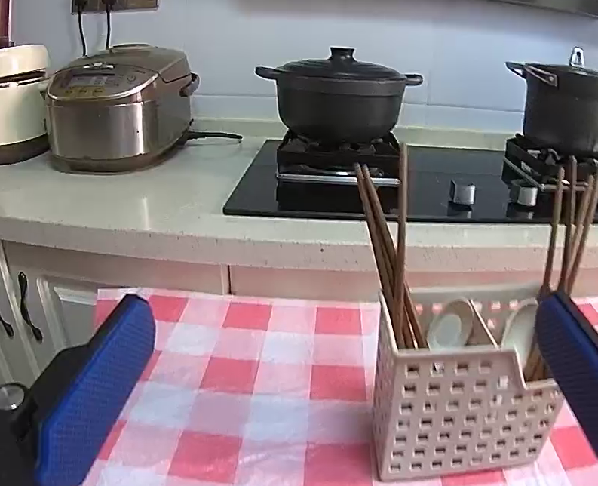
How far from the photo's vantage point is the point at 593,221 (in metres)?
0.626

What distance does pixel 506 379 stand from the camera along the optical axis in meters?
0.300

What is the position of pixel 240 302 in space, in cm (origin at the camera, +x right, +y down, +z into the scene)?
(-7.8, 8.1, 61.9)

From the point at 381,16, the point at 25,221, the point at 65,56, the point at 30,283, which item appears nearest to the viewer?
the point at 25,221

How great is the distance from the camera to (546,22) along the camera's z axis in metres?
0.957

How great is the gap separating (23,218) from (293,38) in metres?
0.739

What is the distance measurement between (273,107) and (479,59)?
527 mm

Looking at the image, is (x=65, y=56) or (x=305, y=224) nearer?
(x=305, y=224)

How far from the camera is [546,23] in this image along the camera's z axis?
959mm

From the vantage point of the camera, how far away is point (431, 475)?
1.139ft

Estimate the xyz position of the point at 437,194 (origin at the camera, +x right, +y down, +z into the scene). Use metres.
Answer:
(0.221, -0.076, 0.724)

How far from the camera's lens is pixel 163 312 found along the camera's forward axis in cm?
58.8

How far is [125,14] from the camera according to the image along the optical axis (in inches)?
40.37

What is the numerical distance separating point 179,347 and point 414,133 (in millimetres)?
796

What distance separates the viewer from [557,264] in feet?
1.839

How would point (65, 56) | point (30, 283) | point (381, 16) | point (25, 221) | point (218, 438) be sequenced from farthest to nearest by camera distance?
point (65, 56) > point (381, 16) > point (30, 283) > point (25, 221) > point (218, 438)

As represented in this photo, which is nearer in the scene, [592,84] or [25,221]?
[25,221]

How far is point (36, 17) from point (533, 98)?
1.268m

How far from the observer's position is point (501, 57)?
1.007 m

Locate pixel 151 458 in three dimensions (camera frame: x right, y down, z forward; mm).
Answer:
(-133, 194, 370)

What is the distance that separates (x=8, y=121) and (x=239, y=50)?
56.8cm

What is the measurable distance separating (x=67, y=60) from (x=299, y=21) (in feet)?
2.109
